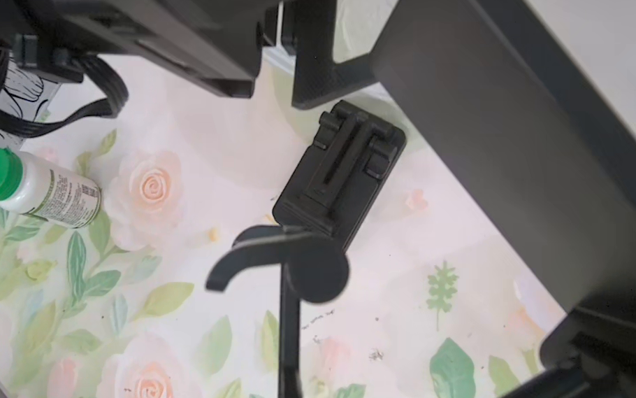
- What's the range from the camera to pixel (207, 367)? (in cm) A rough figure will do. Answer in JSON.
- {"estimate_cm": 39}
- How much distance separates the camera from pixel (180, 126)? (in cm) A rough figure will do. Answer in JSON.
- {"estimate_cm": 45}
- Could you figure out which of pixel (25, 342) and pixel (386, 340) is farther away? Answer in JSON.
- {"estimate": "pixel (25, 342)"}
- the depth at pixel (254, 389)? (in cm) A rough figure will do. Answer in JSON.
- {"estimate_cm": 38}
